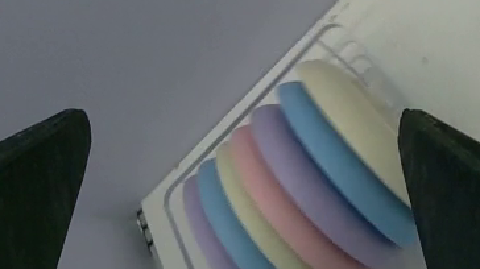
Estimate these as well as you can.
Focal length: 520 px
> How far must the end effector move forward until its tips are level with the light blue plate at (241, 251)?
About 70mm
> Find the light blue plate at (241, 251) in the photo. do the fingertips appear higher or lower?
Higher
